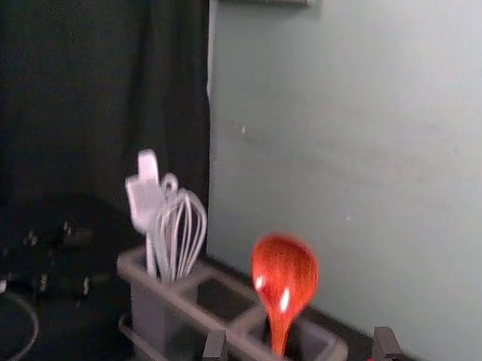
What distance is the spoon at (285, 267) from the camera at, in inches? Looks like 12.3 in.
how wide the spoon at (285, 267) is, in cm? Looks like 4.7 cm.
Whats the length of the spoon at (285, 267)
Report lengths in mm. I'd put the spoon at (285, 267) at 92 mm.
